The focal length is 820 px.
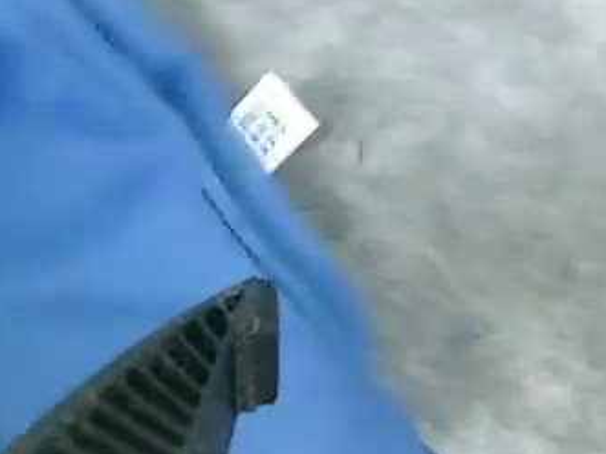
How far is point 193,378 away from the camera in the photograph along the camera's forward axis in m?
0.113

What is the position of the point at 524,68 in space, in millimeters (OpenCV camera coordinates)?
(48, -34, 175)

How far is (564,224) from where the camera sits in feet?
0.600

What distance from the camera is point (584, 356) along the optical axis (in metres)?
0.190

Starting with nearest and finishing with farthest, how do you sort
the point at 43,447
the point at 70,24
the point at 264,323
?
the point at 43,447
the point at 264,323
the point at 70,24

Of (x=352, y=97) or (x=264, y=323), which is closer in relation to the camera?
(x=264, y=323)

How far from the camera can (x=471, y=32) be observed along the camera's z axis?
0.173m

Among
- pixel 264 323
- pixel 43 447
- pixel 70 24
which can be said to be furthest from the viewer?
pixel 70 24

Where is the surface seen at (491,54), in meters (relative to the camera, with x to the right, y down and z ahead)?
(0.041, -0.037, 0.174)

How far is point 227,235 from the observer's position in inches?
6.93

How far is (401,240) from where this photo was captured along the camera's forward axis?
18.4 cm

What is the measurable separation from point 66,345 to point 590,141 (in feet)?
0.387

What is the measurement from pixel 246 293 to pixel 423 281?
2.78 inches

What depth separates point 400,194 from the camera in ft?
0.595

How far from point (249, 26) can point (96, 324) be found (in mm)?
69

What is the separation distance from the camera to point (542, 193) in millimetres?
181

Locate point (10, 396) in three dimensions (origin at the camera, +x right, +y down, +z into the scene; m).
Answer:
(-0.057, 0.033, 0.167)

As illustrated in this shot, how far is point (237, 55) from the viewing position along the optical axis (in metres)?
0.174

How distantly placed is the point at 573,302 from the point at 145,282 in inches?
3.75

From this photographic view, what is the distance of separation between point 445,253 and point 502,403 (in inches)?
1.51

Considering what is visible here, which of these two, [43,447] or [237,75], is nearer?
[43,447]

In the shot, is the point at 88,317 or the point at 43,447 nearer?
the point at 43,447

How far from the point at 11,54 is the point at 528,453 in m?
0.144
